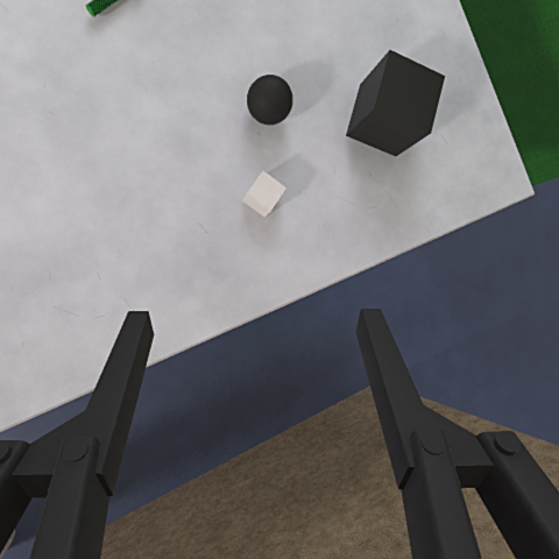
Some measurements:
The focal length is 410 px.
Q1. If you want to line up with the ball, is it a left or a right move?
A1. right

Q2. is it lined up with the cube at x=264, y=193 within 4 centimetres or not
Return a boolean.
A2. False

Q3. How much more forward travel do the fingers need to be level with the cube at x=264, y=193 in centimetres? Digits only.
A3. 22.3

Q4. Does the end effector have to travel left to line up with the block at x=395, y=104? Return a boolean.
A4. False

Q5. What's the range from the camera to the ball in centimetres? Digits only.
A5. 32.9

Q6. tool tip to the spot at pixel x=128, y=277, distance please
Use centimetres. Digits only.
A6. 24.0

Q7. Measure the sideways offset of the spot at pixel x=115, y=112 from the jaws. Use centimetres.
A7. 11.5 left

